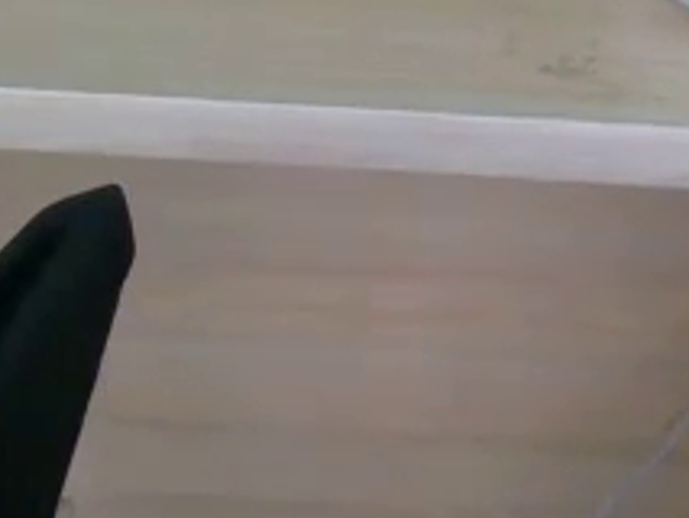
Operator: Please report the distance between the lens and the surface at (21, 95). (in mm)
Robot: roughly 277 mm
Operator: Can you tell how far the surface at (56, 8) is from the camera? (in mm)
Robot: roughly 317 mm
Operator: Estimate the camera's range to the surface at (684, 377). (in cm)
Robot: roughly 88.3 cm
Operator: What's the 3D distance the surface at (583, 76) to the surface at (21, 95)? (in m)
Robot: roughly 0.148 m
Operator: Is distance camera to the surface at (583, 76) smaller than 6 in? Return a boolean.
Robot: false
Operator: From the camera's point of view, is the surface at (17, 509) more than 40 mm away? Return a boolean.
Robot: true
